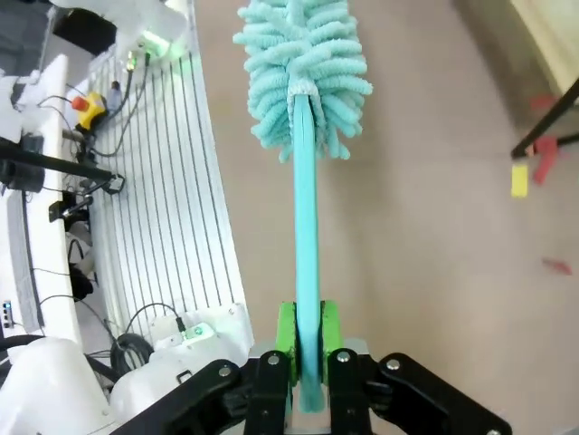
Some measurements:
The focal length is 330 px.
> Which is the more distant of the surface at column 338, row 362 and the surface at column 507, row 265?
The surface at column 507, row 265
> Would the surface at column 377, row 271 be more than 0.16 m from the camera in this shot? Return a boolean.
True
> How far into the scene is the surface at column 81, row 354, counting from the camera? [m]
~0.324 m
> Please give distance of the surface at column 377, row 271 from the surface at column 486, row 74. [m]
~0.303 m
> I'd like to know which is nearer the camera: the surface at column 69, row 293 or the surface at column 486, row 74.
The surface at column 486, row 74
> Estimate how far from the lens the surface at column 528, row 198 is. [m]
~0.325 m
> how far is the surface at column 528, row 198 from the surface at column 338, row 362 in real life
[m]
~0.365 m
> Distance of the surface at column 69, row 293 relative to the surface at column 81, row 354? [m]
~0.432 m
